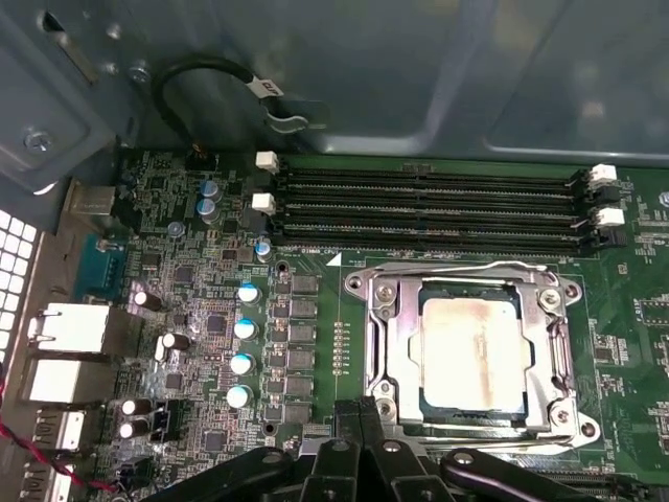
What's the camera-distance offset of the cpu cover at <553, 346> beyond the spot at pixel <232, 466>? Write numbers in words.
seventy-two millimetres
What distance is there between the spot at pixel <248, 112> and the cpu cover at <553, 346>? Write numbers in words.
one hundred fifty-nine millimetres
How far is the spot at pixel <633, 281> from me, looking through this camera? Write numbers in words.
one hundred eighty-one millimetres
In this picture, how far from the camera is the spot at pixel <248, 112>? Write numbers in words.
one hundred seventy-four millimetres
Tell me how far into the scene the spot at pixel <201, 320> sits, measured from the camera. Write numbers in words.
one hundred seventy-six millimetres
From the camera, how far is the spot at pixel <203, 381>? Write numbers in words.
one hundred sixty-nine millimetres
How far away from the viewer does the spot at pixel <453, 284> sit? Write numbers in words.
one hundred seventy-nine millimetres
